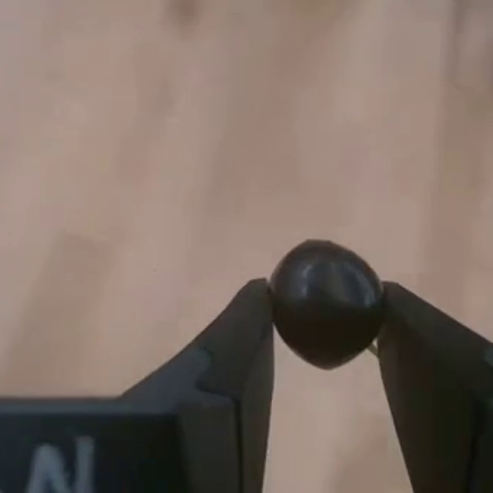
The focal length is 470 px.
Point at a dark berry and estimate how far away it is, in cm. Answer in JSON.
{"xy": [324, 304], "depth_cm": 9.4}
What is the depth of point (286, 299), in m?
0.096
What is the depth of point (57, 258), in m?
0.319
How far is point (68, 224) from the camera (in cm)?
32.7
